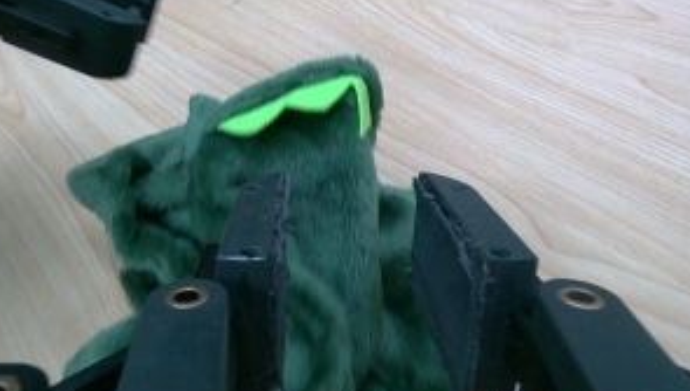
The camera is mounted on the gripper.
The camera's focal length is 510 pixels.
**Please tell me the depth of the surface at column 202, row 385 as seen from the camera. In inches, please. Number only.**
2.0

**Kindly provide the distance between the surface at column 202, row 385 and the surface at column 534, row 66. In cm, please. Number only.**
26.4

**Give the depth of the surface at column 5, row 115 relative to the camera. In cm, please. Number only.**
33.6

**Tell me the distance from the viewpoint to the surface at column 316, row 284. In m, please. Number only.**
0.149

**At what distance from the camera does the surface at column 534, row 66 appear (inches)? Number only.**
10.8

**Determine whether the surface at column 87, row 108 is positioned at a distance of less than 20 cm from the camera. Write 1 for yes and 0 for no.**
0

